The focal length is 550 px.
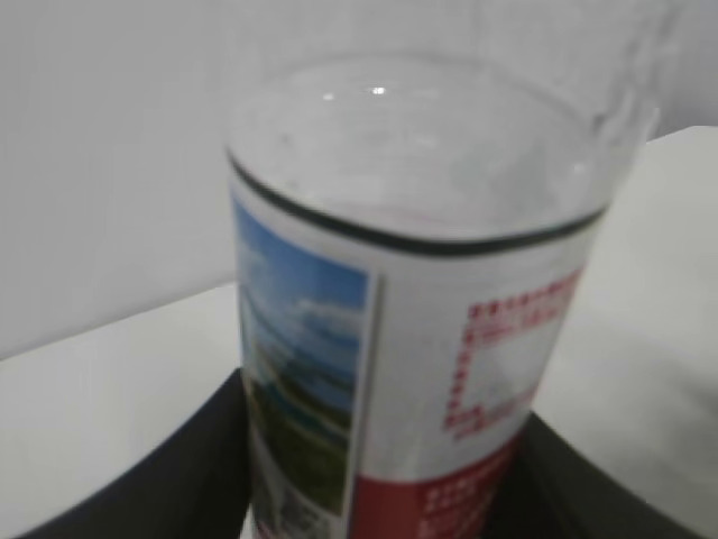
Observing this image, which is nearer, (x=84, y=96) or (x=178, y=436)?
(x=178, y=436)

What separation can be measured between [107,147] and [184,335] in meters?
0.126

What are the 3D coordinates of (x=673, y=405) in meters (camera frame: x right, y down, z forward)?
(0.159, 0.078, 0.281)

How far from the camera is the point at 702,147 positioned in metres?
0.672

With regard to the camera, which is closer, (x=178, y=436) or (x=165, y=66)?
(x=178, y=436)

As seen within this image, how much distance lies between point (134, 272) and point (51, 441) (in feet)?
0.431

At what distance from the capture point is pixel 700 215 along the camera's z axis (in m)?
0.495

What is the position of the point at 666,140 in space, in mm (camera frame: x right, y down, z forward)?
(391, -140, 706)

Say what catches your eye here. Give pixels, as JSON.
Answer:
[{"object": "bottle", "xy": [415, 282]}]

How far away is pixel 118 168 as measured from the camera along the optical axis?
0.350 m

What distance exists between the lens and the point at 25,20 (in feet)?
0.972

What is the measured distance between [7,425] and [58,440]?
3.6cm

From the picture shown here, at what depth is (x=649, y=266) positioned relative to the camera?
0.413 metres

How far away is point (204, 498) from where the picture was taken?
0.078m

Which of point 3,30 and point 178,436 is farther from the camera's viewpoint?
point 3,30

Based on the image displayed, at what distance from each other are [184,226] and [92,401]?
13.3 cm

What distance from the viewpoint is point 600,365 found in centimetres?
31.3

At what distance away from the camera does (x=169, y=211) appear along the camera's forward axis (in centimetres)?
37.8
